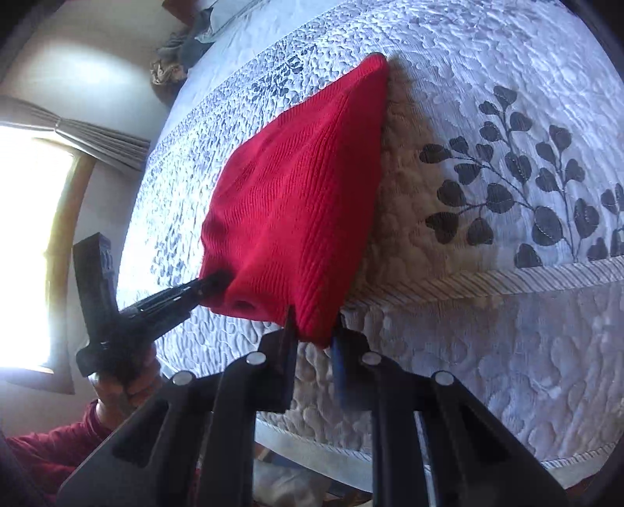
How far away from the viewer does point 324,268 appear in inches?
4.98

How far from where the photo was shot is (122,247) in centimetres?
116.3

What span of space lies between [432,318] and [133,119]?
2.049m

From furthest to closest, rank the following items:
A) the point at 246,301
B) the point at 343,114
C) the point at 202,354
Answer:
the point at 202,354, the point at 246,301, the point at 343,114

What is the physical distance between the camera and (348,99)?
162 mm

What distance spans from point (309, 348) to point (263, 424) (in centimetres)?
13.4

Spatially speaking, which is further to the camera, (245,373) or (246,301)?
(246,301)

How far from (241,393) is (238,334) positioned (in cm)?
23.1

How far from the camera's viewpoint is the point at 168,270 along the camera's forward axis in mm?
454

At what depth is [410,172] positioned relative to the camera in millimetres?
177

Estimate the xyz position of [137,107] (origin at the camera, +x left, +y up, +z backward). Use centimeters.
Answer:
(135.2, 113.9, -119.2)

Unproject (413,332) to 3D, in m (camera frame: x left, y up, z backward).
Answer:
(-0.073, -0.055, -0.157)

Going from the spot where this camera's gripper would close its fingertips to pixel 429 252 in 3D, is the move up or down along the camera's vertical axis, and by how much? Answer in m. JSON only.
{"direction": "up", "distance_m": 0.039}

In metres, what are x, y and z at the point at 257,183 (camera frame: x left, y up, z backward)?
(0.058, 0.077, -0.240)

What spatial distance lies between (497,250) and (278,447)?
0.303 m

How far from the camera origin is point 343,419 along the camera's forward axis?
0.586ft

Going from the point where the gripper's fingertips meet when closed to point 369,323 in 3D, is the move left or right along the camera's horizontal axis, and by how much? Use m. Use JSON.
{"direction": "right", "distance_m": 0.043}

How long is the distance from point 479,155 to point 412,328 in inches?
5.68

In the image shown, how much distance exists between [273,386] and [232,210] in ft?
0.718

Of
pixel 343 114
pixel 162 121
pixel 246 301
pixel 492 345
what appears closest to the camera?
pixel 492 345

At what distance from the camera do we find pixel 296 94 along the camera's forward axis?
33.4cm

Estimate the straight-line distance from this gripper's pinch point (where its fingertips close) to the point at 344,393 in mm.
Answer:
60

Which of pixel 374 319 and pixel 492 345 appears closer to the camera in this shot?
pixel 492 345

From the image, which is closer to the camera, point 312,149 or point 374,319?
point 312,149

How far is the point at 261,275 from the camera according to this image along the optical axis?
0.582 ft

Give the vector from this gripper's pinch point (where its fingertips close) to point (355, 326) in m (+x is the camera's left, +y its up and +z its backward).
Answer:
(-0.033, -0.020, -0.058)

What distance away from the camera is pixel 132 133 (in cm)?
119.3
